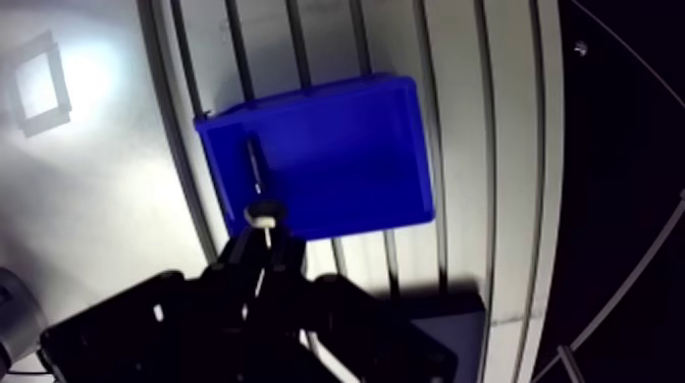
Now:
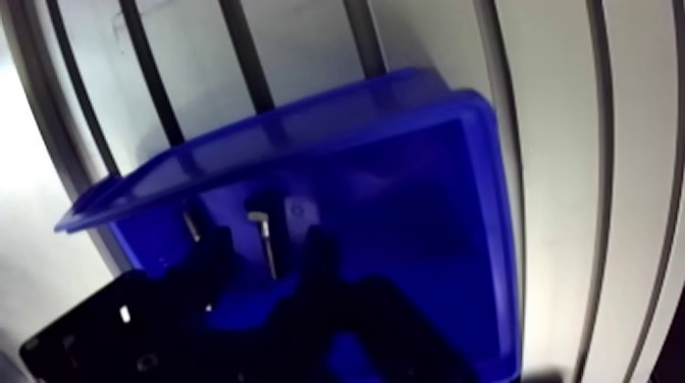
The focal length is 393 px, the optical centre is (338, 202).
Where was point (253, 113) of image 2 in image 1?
[299, 86]
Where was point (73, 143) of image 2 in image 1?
[171, 92]
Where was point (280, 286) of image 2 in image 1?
[298, 189]
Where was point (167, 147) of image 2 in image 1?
[243, 100]
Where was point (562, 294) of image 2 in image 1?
[469, 213]
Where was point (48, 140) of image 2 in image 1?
[156, 86]
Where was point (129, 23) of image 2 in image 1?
[232, 27]
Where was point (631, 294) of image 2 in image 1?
[519, 221]
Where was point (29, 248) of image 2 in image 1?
[105, 166]
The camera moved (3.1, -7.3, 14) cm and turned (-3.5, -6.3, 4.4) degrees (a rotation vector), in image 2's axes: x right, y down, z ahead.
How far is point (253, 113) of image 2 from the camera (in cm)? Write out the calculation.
Match in image 1: (299, 86)
Lens distortion: small
With the camera's turn undone = (299, 86) rotated by (3.5, 6.3, -4.4) degrees = (332, 62)
Parallax in x = 332 − 253 = 79 px
Pixels from centre = 332 − 338 = -6 px
Depth = (focal length × move right − pixels from centre × move ahead) / parallax = (393 × 3.1 − (-6) × 14) / 79 = (1218.3 − (-84)) / 79 = 1302.3 / 79 = 16.5 cm
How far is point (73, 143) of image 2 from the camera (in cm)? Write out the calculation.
Match in image 1: (171, 92)
Lens distortion: too large to triangulate
Estimated depth ≈ 18.6 cm
